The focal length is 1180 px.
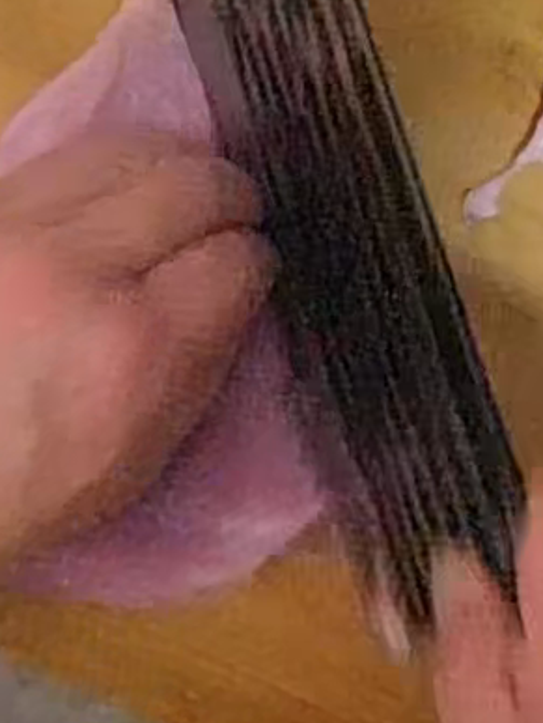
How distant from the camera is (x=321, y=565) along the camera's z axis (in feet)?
1.068

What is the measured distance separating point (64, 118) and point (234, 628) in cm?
14.4

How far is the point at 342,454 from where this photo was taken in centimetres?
31.3

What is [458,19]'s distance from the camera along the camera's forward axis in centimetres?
33.4

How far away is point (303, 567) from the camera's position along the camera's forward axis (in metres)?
0.327

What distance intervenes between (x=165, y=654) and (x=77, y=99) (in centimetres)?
15.1

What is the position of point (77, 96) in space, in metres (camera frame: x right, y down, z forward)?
(-0.050, -0.069, 0.298)

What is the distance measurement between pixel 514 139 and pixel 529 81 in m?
0.018

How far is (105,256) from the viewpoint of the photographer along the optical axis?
0.253 meters

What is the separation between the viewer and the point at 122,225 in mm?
257

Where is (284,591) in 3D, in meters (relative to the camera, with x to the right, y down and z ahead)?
(0.003, 0.060, 0.329)

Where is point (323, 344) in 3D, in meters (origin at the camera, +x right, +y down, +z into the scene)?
(0.013, -0.005, 0.307)

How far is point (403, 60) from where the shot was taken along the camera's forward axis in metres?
0.333

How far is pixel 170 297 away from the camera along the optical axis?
0.255 meters

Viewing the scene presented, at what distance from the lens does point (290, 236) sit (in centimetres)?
30.4
